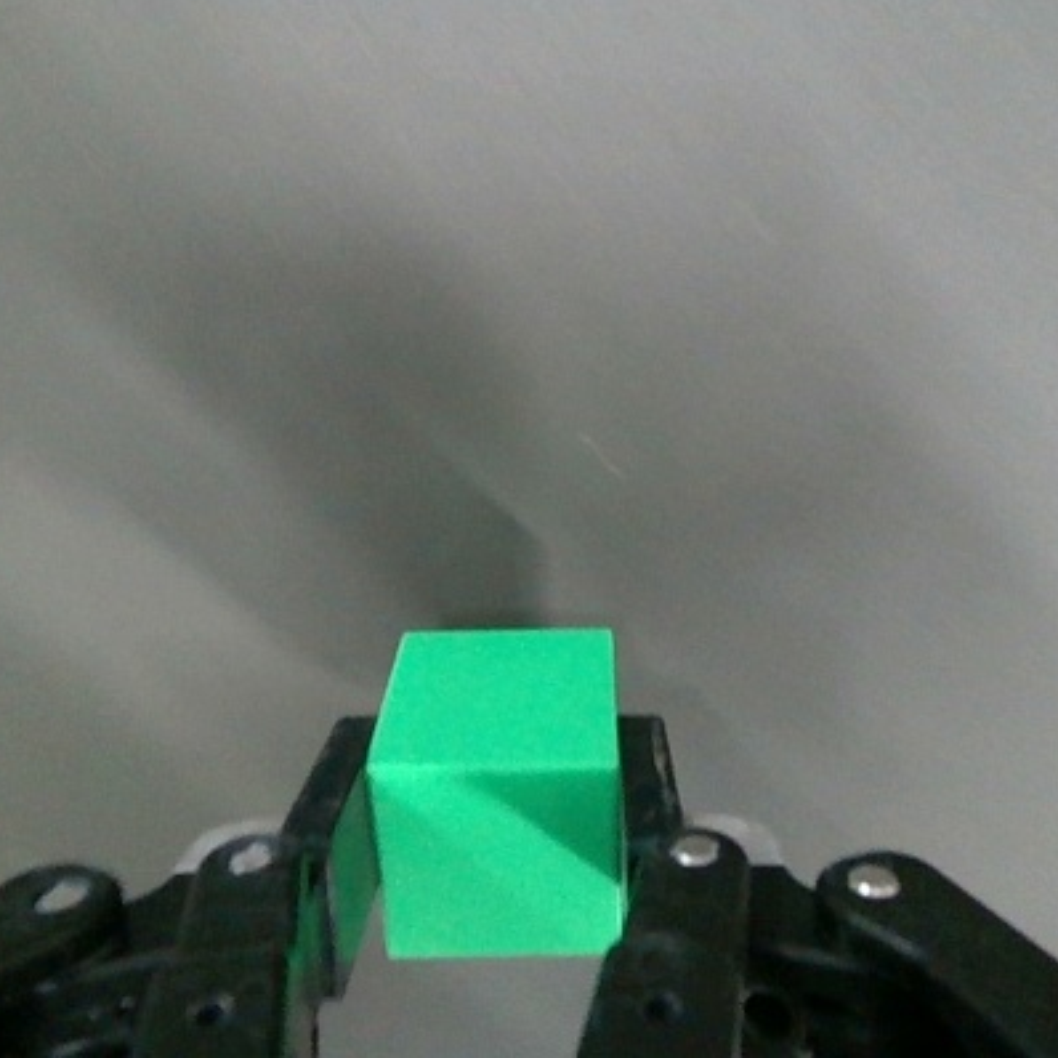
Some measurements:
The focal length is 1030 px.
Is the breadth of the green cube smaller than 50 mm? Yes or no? yes
